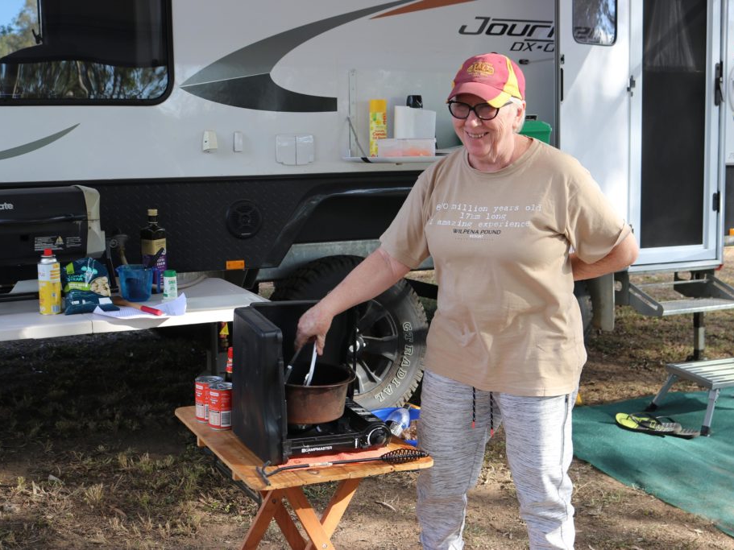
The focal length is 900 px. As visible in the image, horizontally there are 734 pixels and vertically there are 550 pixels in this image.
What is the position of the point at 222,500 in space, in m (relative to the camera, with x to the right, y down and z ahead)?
(-0.61, 0.95, 3.79)

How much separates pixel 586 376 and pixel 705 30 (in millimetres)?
2208

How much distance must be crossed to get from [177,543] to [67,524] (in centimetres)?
48

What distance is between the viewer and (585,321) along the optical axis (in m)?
5.14

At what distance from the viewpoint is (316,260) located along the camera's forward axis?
462cm

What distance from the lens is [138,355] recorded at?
20.1 feet

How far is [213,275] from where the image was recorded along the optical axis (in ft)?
14.9

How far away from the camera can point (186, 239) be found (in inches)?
166

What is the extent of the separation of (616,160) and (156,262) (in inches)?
106

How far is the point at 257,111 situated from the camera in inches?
168

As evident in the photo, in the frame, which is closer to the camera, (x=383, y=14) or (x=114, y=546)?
(x=114, y=546)

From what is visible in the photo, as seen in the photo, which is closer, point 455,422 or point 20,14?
point 455,422

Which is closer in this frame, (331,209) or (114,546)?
(114,546)

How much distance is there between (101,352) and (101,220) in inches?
96.4

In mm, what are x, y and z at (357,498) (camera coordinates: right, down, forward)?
(-42, 970, 3884)

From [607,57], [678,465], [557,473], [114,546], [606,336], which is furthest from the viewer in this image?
[606,336]

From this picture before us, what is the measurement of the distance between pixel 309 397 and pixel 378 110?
95.0 inches

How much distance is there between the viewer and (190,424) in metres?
2.63

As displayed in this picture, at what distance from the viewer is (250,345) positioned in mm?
2331

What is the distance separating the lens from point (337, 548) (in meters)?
3.42

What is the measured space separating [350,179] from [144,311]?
138 cm

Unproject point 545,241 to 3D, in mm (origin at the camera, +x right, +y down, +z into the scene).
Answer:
(468, -89, 2349)

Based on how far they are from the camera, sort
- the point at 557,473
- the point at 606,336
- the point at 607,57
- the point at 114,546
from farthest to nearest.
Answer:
the point at 606,336
the point at 607,57
the point at 114,546
the point at 557,473
